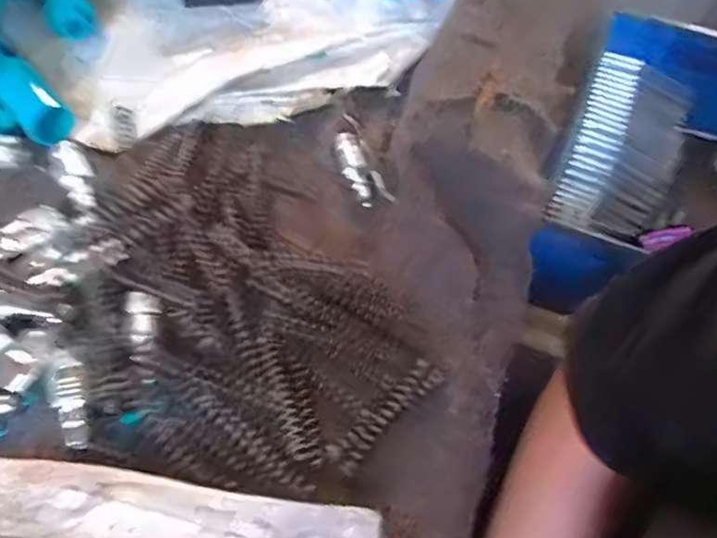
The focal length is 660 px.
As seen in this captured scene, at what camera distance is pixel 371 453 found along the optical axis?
1.102ft

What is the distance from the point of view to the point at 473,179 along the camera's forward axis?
41.1 cm

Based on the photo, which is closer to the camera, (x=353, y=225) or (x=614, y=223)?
(x=353, y=225)

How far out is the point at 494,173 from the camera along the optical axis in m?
0.411

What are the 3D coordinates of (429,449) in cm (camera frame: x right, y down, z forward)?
(3.8, 9.6, 34.3)

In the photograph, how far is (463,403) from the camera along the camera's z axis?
0.356 metres

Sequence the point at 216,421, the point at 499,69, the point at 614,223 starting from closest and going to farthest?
the point at 216,421
the point at 499,69
the point at 614,223

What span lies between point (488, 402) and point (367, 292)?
0.094 metres

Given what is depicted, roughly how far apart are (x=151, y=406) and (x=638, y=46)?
0.826 metres

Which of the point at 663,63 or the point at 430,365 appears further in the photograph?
the point at 663,63

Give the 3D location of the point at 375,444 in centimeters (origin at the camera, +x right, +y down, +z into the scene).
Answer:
(0.9, 9.1, 33.9)

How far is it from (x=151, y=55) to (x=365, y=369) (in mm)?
286

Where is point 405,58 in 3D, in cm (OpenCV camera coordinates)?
(3.6, -15.9, 50.3)

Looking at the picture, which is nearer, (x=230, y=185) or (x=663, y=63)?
(x=230, y=185)

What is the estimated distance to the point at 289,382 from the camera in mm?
354

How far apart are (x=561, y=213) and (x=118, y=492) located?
2.195ft

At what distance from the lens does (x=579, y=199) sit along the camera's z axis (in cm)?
84.6

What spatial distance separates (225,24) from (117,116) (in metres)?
0.132

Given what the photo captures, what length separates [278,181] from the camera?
43.3 centimetres

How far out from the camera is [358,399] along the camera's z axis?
351 mm

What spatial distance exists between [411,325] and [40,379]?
0.200 m

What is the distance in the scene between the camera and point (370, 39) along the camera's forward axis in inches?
20.32

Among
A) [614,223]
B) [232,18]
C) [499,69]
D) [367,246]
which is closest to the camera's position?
[367,246]
